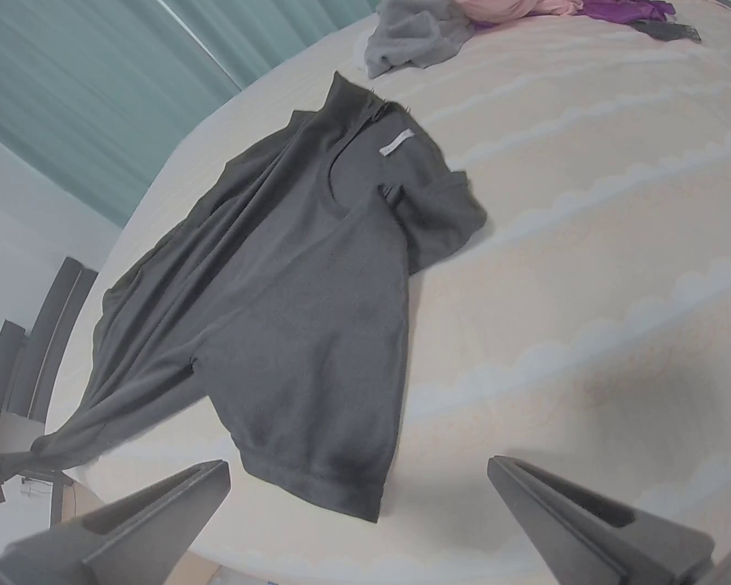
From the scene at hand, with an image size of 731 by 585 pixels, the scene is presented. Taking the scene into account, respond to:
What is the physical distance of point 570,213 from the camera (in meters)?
0.140

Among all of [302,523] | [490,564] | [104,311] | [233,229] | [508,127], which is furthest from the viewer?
[104,311]

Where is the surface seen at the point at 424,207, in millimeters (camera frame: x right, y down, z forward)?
(39, -56, 183)

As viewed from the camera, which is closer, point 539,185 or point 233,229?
point 539,185

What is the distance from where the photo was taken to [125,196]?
172.8cm

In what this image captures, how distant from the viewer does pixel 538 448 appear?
9.5cm

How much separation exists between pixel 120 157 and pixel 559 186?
238.7 cm

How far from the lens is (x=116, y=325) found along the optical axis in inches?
14.23

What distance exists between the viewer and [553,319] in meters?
0.119

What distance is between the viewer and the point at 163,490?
0.054m

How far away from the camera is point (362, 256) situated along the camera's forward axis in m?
0.185

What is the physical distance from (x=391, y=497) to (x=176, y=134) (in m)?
2.095

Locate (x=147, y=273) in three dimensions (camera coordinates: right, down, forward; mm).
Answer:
(-350, -38, 384)

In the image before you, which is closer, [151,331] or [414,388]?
[414,388]

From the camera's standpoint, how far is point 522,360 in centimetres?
11.7

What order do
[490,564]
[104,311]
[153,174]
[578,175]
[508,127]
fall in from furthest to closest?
[153,174]
[104,311]
[508,127]
[578,175]
[490,564]

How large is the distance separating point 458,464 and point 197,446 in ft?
0.598

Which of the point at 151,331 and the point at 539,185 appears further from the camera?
the point at 151,331

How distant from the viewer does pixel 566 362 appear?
0.352 ft

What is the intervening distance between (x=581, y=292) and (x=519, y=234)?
0.157 feet

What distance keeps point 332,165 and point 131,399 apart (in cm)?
31.0

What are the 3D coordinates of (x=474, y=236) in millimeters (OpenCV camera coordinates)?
(64, -34, 161)

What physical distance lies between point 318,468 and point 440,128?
0.267m
